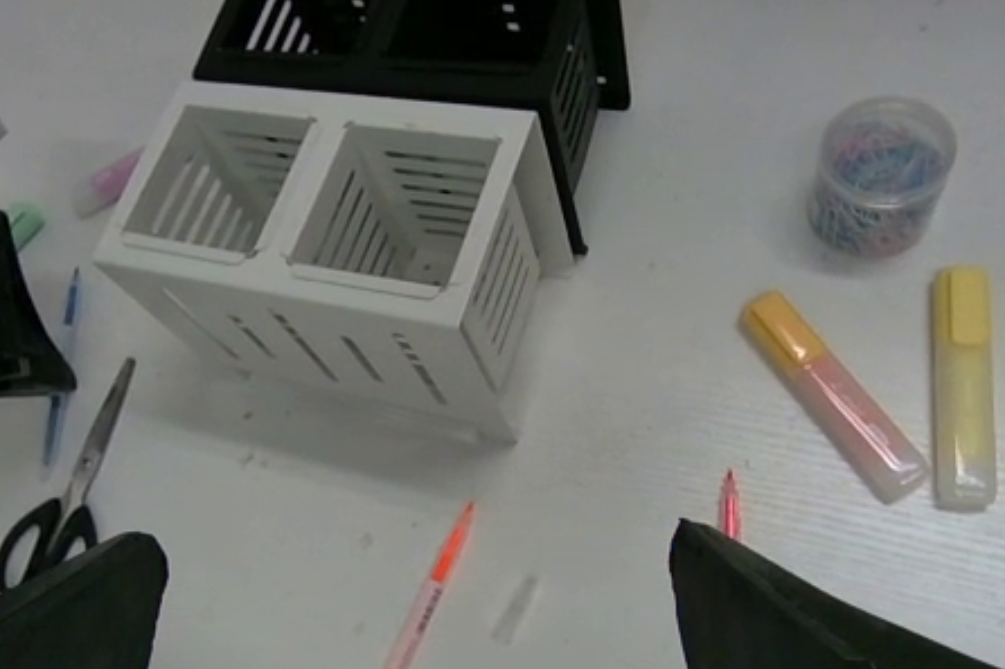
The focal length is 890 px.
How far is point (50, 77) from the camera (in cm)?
66.3
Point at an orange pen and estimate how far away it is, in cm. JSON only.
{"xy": [429, 595], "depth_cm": 44.6}
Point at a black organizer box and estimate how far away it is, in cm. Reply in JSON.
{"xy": [494, 10], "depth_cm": 46.9}
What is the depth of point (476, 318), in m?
0.390
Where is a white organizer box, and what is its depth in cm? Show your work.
Location: (339, 244)
Edges: (134, 176), (537, 280)
Size in pixels = sqrt((537 - 134)^2 + (280 - 176)^2) = 416 px
True size ≈ 20.3 cm
Distance = focal length * true size / size in pixels = 890 * 20.3 / 416 = 43.4 cm
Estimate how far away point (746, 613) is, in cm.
11.2
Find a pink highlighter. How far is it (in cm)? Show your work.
Location: (839, 404)
Edges: (753, 300), (911, 489)
Size in pixels = sqrt((911 - 753)^2 + (489 - 300)^2) = 246 px
True size ≈ 11.5 cm
Distance = focal length * true size / size in pixels = 890 * 11.5 / 246 = 41.6 cm
